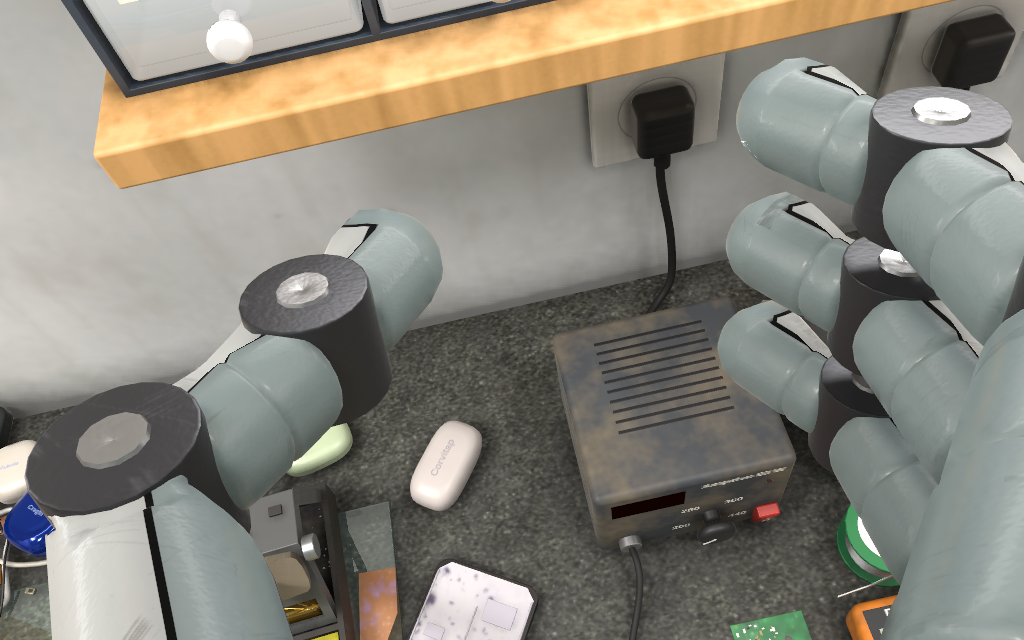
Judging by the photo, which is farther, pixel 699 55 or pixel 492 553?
pixel 492 553

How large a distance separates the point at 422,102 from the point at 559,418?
1.185 feet

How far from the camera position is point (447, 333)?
26.00 inches

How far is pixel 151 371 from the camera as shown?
666 mm

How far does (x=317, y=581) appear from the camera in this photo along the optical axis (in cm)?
50.3

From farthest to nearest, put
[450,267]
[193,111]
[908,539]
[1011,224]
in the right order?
[450,267], [193,111], [908,539], [1011,224]

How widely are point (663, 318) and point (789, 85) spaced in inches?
17.39

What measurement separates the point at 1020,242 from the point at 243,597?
0.074 meters

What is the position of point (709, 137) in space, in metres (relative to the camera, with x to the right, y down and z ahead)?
(0.130, -0.120, 0.550)

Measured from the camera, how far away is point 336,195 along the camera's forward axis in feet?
1.785

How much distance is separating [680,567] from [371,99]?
0.382m

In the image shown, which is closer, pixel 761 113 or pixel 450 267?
pixel 761 113

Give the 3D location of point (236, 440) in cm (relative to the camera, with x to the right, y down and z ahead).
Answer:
(-3.0, 1.3, 9.0)

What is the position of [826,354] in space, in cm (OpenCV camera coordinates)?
(4.5, 0.5, 11.9)

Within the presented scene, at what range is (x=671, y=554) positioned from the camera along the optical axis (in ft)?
1.780

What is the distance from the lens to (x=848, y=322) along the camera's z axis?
10.2cm

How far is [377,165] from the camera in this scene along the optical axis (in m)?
0.529

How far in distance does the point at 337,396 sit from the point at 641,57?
217mm

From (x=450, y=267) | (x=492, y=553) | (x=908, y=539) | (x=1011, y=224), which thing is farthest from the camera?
(x=450, y=267)

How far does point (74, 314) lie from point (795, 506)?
517 millimetres

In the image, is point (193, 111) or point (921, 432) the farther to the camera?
point (193, 111)

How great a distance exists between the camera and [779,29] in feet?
0.933

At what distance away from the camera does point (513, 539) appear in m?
0.562
